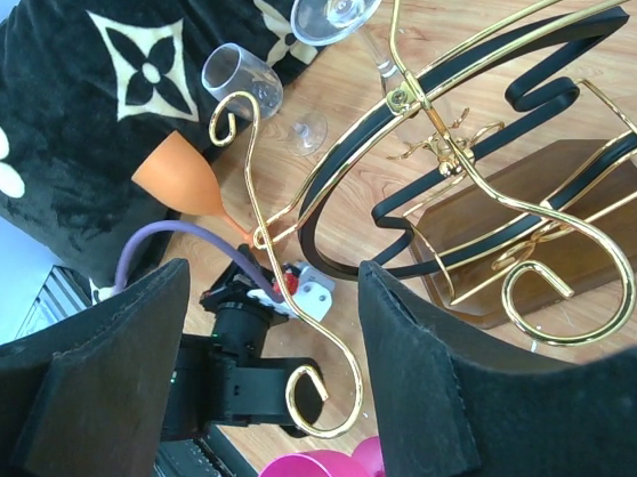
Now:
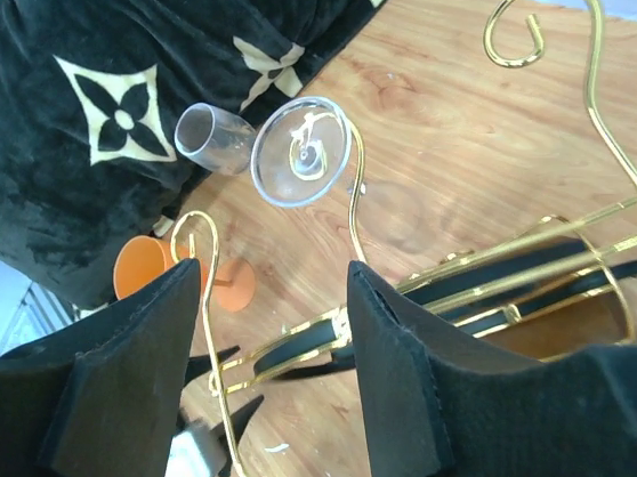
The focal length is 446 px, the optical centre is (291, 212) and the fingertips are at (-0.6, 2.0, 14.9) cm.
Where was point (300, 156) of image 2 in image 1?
[338, 6]
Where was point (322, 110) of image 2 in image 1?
out of view
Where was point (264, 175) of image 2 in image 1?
[303, 23]
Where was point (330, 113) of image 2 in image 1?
out of view
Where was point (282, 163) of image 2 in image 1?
[321, 14]
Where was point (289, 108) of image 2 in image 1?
out of view
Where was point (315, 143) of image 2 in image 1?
out of view
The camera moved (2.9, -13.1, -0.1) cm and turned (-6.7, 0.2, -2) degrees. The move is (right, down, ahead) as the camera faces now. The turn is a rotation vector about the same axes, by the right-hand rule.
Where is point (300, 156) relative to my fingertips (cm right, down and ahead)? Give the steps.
Match in image 1: (338, 6)
Lens distortion: small
Without the rotation = (338, 6) rotated by (6.7, -0.2, 2) degrees = (348, -59)
Parallax in y = -59 - 156 = -215 px
Pixels from centre = -59 - 212 = -271 px
Depth = (focal length × move down - pixels from centre × move ahead) / parallax = (446 × (-13.1) - (-271) × (-0.1)) / (-215) = (-5842.6 - 27.1) / (-215) = -5869.7 / (-215) = 27.3 cm
Right of the camera = (x - centre x) × depth / focal length = (300 - 291) × 27.3 / 446 = 0.6 cm
Down from the camera = (y - centre y) × depth / focal length = (156 - 212) × 27.3 / 446 = -3.4 cm
Offset = (right, down, depth) - fingertips = (0.6, -3.4, 27.3) - (-0.6, 2.0, 14.9) = (1.2, -5.4, 12.4) cm
Would the fingertips close on that exact spot? no
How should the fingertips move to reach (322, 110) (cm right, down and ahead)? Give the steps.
Match in image 1: out of view, so can't triangulate
Estimated depth ≈ 26.7 cm
Right of the camera = (x - centre x) × depth / focal length = (322 - 291) × 26.7 / 446 = 1.9 cm
Down from the camera = (y - centre y) × depth / focal length = (110 - 212) × 26.7 / 446 = -6.1 cm
Offset = (right, down, depth) - fingertips = (1.9, -6.1, 26.7) - (-0.6, 2.0, 14.9) = (2.5, -8.1, 11.8) cm
Would the fingertips close on that exact spot? no
